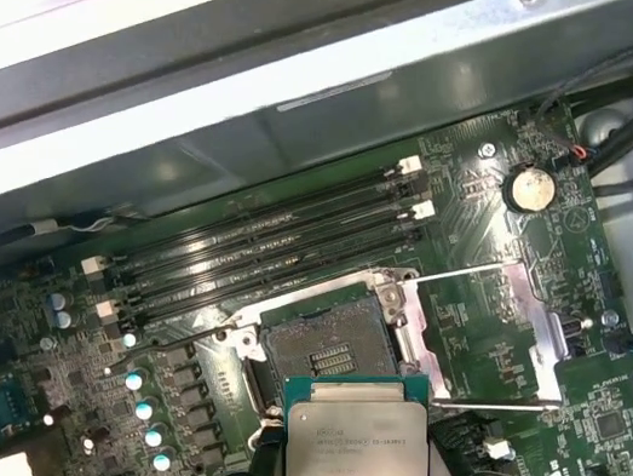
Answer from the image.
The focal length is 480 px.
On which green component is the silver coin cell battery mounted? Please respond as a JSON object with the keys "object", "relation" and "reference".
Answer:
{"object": "coin cell battery", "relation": "on", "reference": "motherboard"}
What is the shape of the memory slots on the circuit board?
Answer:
The memory slots are long, narrow and straight.
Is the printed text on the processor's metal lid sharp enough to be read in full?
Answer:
No, the text on the lid is faint and too blurred to be read in full.
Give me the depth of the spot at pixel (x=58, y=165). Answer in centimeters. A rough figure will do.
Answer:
About 8 cm.
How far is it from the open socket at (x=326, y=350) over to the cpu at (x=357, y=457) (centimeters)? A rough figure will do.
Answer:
Close to 9 cm.
